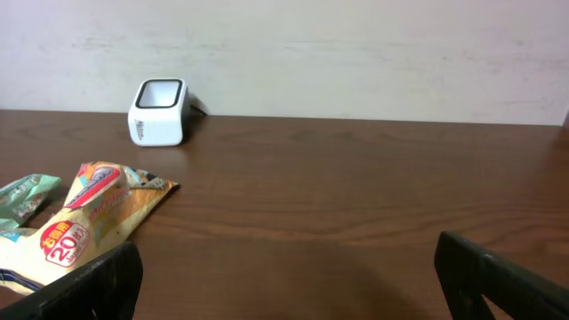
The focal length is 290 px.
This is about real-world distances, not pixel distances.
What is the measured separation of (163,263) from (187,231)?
4.6cm

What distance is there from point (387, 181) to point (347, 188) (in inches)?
2.51

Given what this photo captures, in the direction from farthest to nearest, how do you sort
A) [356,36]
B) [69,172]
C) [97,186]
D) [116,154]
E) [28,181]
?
[356,36]
[116,154]
[69,172]
[28,181]
[97,186]

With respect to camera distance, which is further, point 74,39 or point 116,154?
point 74,39

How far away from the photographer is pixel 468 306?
8.1cm

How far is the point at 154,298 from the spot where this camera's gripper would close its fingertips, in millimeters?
218

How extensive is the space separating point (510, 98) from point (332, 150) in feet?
1.277

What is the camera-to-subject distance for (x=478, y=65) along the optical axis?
1.764 feet

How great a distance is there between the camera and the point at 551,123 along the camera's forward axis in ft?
1.924

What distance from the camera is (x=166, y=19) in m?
0.525

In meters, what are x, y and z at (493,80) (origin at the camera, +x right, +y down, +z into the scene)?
(0.408, -0.151, 0.550)

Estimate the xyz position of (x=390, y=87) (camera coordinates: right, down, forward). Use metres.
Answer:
(0.215, -0.141, 0.567)

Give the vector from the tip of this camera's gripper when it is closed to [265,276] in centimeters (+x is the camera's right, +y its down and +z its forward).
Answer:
(-1.6, 7.9, 18.4)

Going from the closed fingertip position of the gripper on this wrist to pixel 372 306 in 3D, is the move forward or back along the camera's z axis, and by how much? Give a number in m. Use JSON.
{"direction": "forward", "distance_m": 0.158}

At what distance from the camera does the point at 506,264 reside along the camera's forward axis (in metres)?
0.069

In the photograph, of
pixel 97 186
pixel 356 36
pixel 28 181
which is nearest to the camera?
pixel 97 186

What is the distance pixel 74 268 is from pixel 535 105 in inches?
30.58

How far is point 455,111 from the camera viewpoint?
585 mm

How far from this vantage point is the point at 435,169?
44.3cm

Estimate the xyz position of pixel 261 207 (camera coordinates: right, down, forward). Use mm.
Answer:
(-25, 61, 364)

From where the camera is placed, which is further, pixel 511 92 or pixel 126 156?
pixel 511 92

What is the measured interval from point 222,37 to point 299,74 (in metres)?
0.159

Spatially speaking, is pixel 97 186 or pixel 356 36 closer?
pixel 97 186

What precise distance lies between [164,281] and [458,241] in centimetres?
26.6

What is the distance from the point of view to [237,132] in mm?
546

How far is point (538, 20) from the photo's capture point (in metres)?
0.496

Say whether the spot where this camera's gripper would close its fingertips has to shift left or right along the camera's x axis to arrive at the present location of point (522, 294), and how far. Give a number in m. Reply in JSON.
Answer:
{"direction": "right", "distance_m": 0.052}
